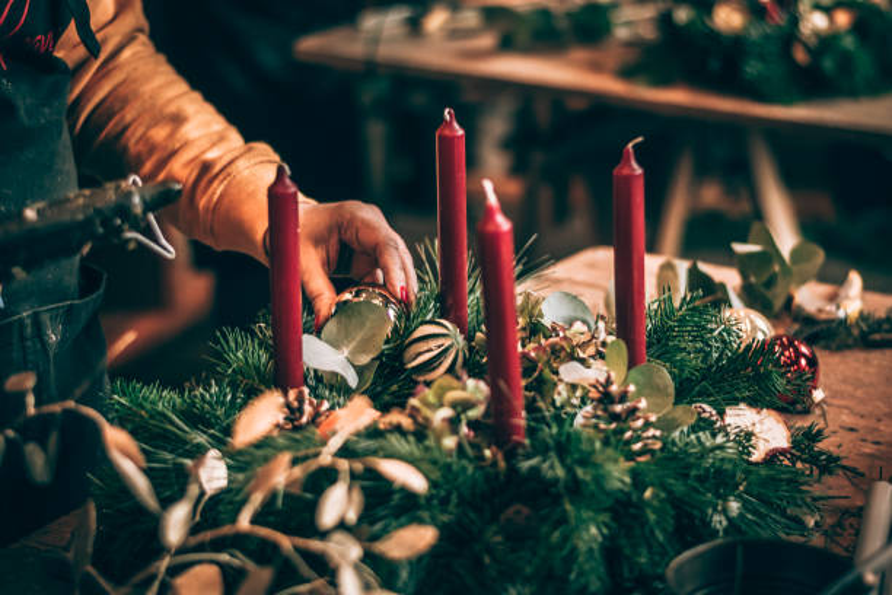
Prompt: Quick one: depth of the spot at pixel <682, 486> in cm? Digits only.
Response: 88.5

Prompt: Give the depth of the pine cone @ <621, 417> relative to the camera. In cm, please. Digits only.
Response: 90.6

Prompt: The red ornament ball @ <797, 365> — depth in cm? Digits only.
Response: 112.0

Prompt: Which is at less depth: the spot at pixel <26, 498> or the red candle @ <500, 320>?
Response: red candle @ <500, 320>

Prompt: Of the spot at pixel <290, 397> and the spot at pixel <835, 340>, is the latter farther from the camera? (Y/N)
Response: Y

